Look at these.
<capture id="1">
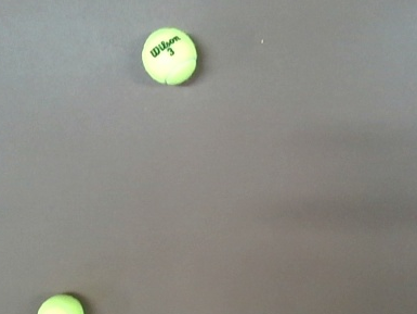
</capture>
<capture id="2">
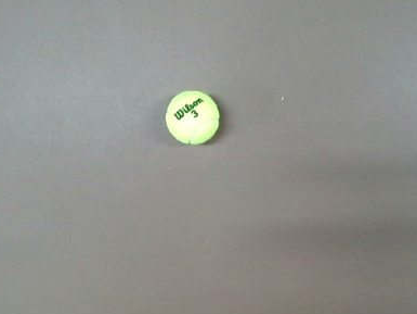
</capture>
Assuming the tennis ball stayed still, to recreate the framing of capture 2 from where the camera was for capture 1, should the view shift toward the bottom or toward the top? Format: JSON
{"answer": "toward the top"}
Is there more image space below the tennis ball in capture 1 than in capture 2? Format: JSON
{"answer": "yes"}
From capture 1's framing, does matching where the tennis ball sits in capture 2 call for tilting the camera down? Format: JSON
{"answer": "no"}
